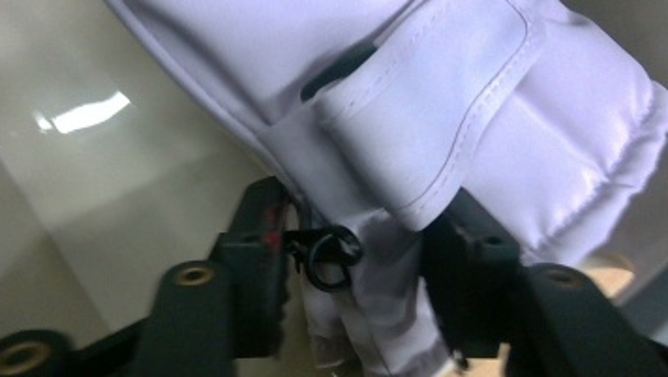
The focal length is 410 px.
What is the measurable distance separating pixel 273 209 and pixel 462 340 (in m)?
0.045

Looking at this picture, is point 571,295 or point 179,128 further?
point 179,128

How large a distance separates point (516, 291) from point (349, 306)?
0.037m

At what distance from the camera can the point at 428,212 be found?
8.2 cm

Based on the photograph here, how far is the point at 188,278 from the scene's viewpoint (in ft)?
0.228

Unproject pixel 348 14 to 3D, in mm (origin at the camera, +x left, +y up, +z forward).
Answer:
(-3, 33, 78)

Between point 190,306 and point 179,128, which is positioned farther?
point 179,128

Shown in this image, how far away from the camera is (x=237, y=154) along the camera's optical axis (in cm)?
15.5

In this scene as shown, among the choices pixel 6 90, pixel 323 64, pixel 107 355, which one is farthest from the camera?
pixel 6 90

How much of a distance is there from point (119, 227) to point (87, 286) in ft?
0.073

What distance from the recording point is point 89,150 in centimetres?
13.9

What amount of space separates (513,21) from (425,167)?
0.123 feet

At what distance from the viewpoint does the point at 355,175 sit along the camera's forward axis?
0.277ft

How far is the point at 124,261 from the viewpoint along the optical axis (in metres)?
0.140

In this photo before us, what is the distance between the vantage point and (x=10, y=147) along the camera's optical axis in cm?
13.1

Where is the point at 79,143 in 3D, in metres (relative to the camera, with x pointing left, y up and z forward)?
(0.089, 0.016, 0.138)

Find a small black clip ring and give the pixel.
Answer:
(331,254)

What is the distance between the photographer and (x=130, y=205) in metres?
0.142
